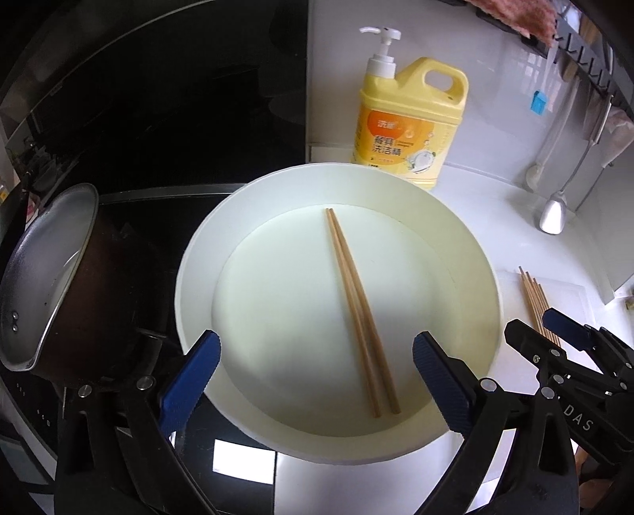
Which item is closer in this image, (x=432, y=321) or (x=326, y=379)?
(x=326, y=379)

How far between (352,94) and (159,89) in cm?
27.6

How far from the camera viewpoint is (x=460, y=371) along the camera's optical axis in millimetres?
73

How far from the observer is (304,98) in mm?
238

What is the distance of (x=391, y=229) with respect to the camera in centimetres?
28.7

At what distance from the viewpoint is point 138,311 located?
17.6cm

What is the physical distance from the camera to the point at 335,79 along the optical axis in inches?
10.88

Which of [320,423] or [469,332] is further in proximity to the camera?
[469,332]

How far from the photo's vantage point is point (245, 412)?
5.65 inches

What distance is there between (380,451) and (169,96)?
426mm

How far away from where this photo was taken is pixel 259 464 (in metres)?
0.160

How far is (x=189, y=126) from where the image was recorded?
261mm

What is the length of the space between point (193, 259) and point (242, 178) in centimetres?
19.2

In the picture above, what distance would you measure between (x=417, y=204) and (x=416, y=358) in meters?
0.211

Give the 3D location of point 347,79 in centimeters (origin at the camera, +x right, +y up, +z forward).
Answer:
(4.4, 26.8, 27.5)

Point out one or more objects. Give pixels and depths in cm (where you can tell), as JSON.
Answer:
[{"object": "metal pot", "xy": [43, 277]}, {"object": "white round basin", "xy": [199, 270], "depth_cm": 20.3}]

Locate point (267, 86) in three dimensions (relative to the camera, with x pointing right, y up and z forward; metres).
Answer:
(-0.058, 0.207, 0.224)

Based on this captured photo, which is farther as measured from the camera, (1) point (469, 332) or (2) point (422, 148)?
(2) point (422, 148)
